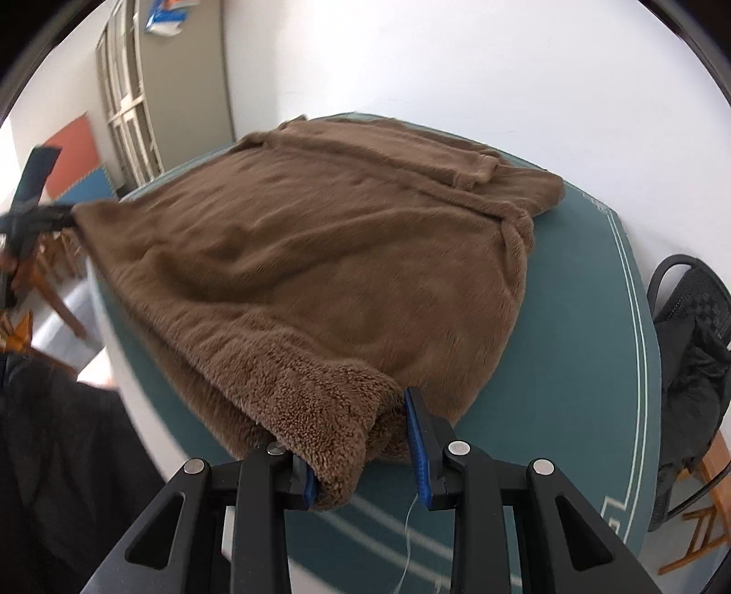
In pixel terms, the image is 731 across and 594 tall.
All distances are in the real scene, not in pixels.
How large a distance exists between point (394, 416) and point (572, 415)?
0.435ft

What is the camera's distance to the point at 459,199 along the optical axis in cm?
25.6

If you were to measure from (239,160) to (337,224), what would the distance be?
0.273 m

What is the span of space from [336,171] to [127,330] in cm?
27.8

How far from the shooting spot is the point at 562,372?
163mm

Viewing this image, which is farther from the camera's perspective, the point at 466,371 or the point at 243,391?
the point at 466,371

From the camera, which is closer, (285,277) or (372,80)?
(285,277)

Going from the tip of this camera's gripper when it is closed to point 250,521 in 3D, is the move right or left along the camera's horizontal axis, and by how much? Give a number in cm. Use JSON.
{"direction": "left", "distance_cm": 2.7}

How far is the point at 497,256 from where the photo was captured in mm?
209

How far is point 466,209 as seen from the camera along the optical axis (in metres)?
0.254

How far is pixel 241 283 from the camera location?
17.4 centimetres

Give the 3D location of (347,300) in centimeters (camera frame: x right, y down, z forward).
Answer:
(-1.2, -0.9, 17.5)

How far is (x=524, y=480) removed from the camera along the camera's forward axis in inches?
2.49

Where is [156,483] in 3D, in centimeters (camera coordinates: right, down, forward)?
(-12.0, 9.6, 10.4)

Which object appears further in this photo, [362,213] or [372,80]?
[372,80]

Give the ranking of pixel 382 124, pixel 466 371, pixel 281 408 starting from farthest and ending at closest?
pixel 382 124 > pixel 466 371 > pixel 281 408

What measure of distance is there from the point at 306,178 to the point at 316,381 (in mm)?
264

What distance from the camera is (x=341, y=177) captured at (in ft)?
0.950

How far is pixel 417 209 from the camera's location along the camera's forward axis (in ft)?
0.759

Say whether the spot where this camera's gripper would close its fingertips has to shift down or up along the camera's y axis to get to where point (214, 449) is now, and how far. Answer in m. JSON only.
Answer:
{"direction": "down", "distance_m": 0.037}

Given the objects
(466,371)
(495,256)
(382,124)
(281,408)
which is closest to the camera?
(281,408)

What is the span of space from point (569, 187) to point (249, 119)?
1.229 metres

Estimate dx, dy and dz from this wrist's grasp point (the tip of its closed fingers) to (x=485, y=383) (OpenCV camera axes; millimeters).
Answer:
(67, 3, 20)

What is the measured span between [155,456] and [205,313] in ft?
0.311

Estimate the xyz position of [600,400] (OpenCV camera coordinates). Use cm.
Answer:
(17.2, 6.3, 14.8)

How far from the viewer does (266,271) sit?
180mm

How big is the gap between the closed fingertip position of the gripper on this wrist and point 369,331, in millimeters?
42
